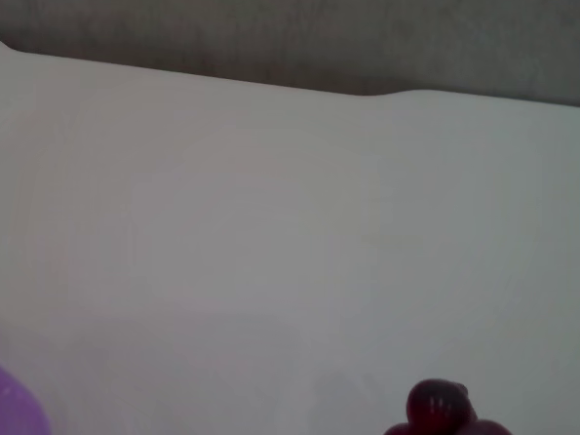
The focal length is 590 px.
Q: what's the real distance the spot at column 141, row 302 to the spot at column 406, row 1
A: 11.5 in
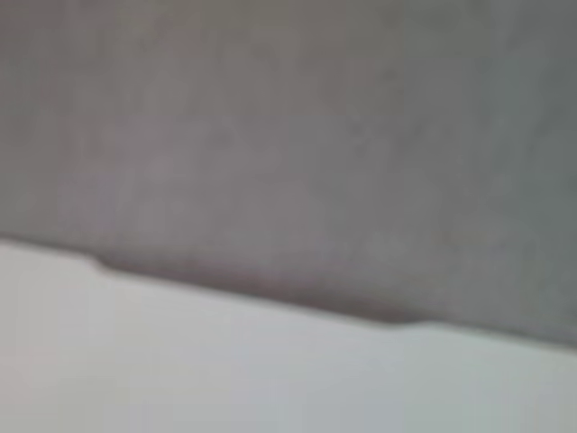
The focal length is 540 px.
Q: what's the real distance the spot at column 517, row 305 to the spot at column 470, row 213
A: 4.1 in
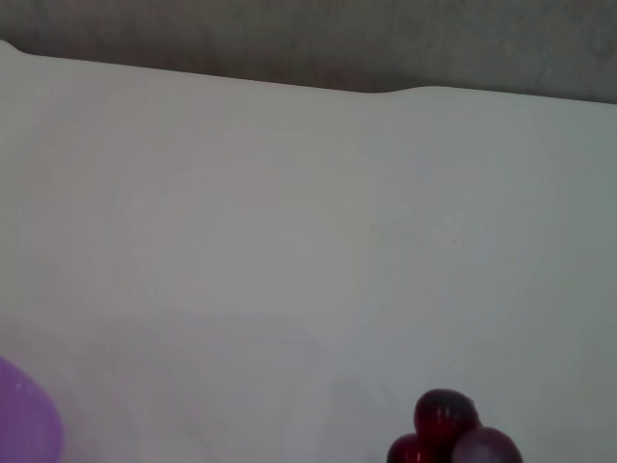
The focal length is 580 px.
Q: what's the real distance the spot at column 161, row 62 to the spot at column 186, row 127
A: 5.1 in
